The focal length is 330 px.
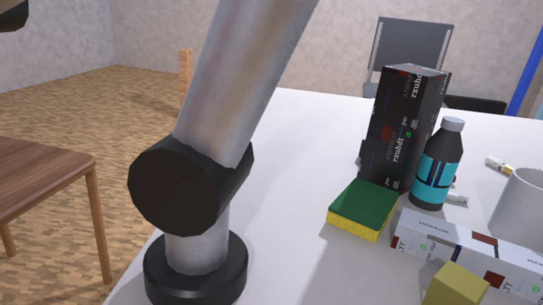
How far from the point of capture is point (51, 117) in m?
2.288

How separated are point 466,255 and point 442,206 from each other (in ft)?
0.488

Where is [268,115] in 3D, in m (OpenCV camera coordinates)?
(-0.007, -0.094, 0.846)

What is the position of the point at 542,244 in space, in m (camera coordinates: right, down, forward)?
(0.358, 0.122, 0.438)

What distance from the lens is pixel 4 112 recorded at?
2287 millimetres

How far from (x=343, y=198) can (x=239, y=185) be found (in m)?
0.220

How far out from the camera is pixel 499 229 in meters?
0.464

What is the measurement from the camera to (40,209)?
139.7 centimetres

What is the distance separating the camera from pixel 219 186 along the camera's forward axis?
25.1 cm

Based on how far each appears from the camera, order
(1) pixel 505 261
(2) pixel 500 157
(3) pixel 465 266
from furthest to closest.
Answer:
(2) pixel 500 157, (3) pixel 465 266, (1) pixel 505 261

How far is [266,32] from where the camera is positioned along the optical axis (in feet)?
0.679

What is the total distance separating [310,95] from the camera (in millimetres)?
1063

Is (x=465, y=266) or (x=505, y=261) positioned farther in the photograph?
(x=465, y=266)

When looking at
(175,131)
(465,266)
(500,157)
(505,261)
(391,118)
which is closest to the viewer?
(175,131)

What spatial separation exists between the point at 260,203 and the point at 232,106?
280mm

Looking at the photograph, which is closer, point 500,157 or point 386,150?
point 386,150

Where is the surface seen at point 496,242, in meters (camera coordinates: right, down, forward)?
(0.268, 0.108, 0.394)

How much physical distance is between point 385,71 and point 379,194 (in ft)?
0.602

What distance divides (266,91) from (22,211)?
72.8cm

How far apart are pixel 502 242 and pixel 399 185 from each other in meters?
0.159

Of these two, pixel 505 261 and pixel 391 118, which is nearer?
pixel 505 261

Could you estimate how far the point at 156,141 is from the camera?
6.886ft

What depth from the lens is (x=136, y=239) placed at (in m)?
1.289
